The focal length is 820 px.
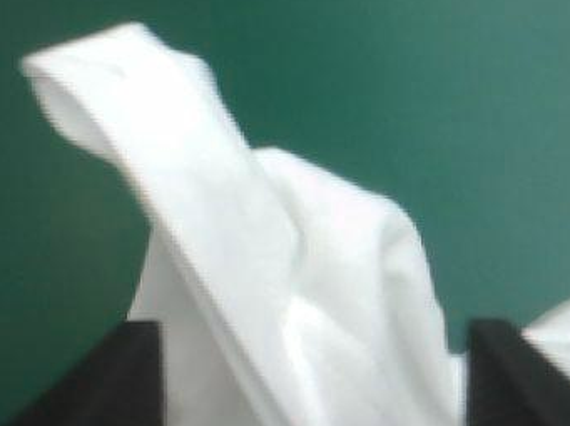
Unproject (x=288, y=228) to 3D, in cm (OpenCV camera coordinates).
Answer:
(0.1, 0.4, 22.9)

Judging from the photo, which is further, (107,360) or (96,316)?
(96,316)

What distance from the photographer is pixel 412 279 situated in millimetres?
233

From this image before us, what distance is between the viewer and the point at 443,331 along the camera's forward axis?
0.769 ft

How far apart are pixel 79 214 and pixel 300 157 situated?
0.255ft

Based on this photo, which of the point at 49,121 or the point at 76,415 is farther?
the point at 49,121

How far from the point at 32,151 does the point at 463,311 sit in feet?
0.524

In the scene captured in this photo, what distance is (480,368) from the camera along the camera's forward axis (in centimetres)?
11.0

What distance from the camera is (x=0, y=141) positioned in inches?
11.83

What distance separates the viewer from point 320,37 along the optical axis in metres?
0.284

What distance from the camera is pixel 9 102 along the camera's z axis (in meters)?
0.305

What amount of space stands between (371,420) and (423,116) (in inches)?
4.05

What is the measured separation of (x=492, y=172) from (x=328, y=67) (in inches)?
2.63

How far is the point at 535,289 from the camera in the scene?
0.792 feet

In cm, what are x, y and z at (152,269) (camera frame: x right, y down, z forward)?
(-4.2, 1.8, 26.9)

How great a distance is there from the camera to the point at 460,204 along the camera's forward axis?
0.254 metres

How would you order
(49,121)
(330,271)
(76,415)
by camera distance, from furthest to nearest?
(49,121) → (330,271) → (76,415)

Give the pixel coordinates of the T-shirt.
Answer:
(285, 321)
